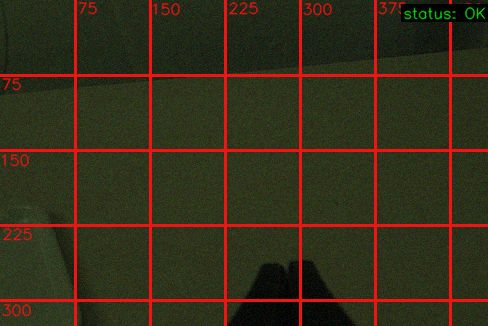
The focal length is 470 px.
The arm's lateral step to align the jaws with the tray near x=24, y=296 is 0.188 meters to the left.
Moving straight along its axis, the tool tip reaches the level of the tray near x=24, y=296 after 0.199 meters.
